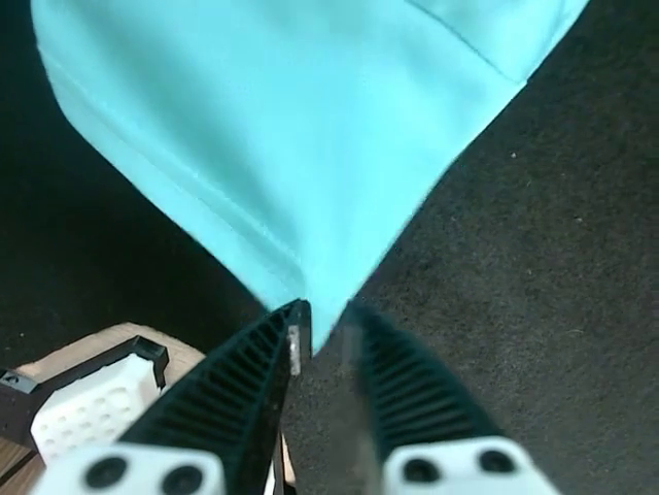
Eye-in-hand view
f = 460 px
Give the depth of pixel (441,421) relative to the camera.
87 mm.
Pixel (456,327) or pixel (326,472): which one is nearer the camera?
Pixel (456,327).
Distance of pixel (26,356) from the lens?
202 mm.
